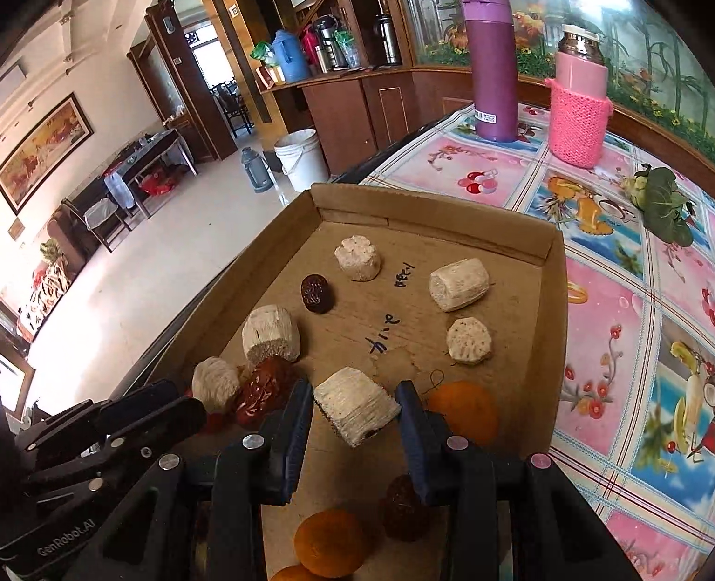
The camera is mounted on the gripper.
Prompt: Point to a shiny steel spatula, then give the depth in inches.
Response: I'd need a view that shows the shiny steel spatula, and this one doesn't.

Prompt: Point to a date.
Response: (x=402, y=509)

Prompt: Where in the image do you see an orange, and how far from the camera (in inches)?
Response: (x=465, y=410), 4.2 inches

Prompt: Please tell me whether the sugarcane chunk at (x=356, y=405) or the spot at (x=255, y=274) is farther from the camera.
Response: The spot at (x=255, y=274)

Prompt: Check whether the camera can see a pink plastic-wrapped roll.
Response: No

Prompt: Depth of the spot at (x=355, y=541) from the viewer in inches?
Response: 3.3 inches

